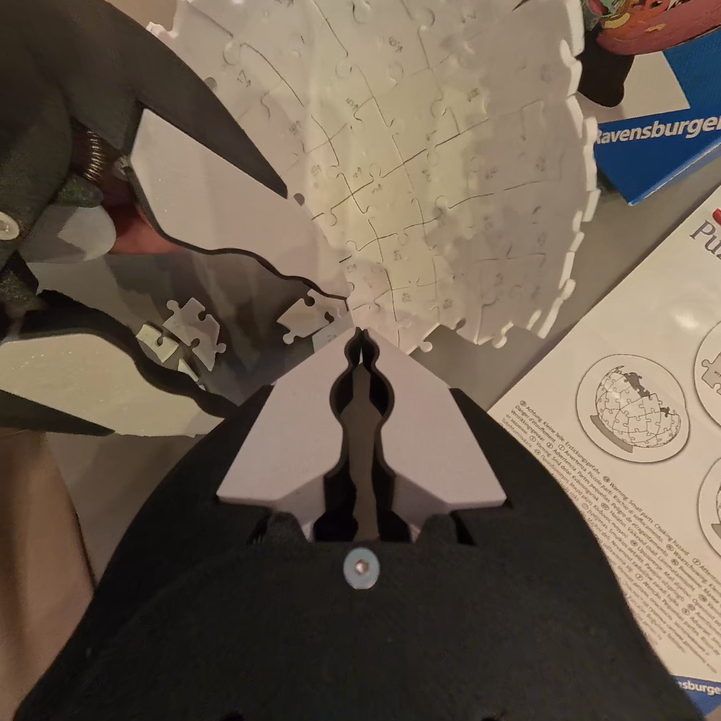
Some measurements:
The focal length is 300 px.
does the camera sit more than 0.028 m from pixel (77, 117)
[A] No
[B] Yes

[B]

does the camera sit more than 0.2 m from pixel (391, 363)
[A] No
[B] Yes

[A]

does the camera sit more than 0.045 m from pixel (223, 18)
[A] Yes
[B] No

[A]

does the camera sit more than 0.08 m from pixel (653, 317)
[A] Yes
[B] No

[A]

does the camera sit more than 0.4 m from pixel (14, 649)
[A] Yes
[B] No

[B]

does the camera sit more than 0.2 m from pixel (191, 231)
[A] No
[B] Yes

[A]

